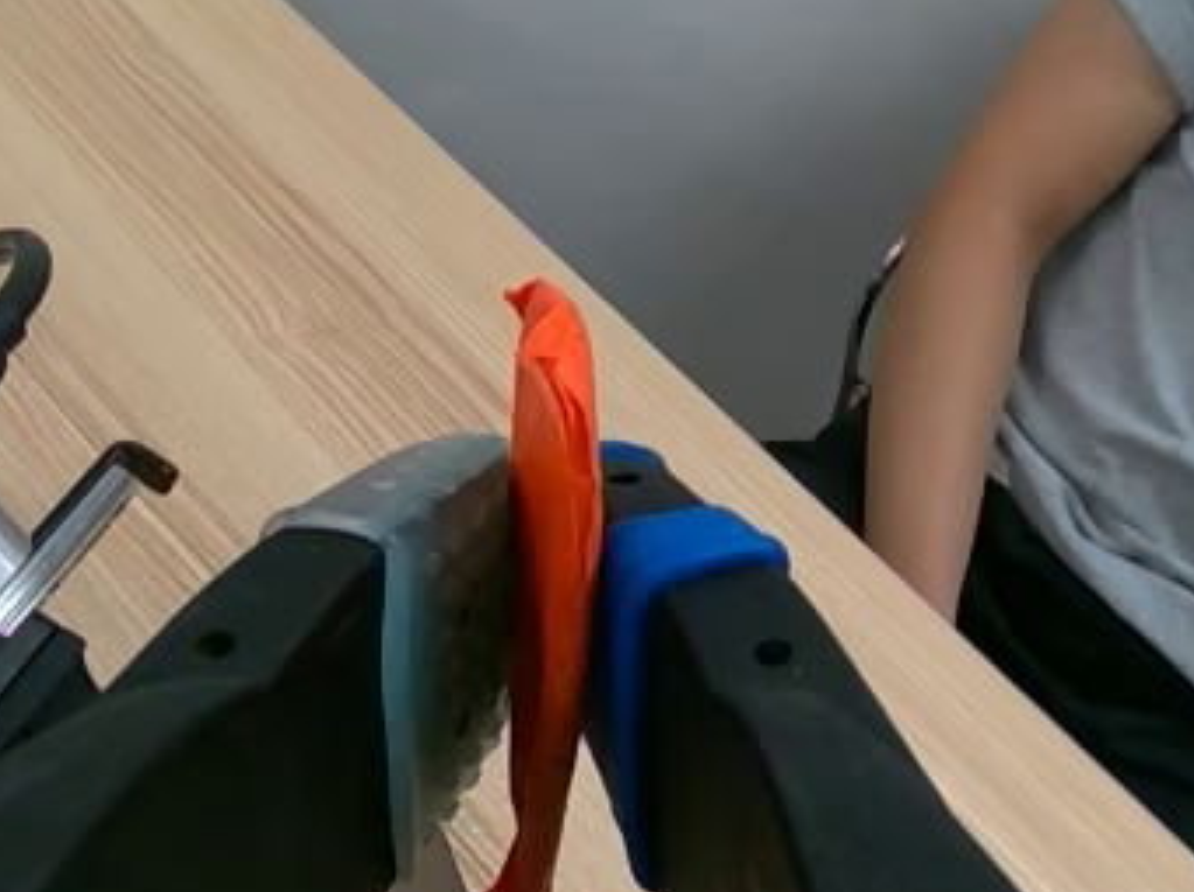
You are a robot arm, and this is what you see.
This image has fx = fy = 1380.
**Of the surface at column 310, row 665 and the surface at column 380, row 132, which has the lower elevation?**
The surface at column 380, row 132.

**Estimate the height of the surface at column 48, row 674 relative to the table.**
About 18.9 centimetres.

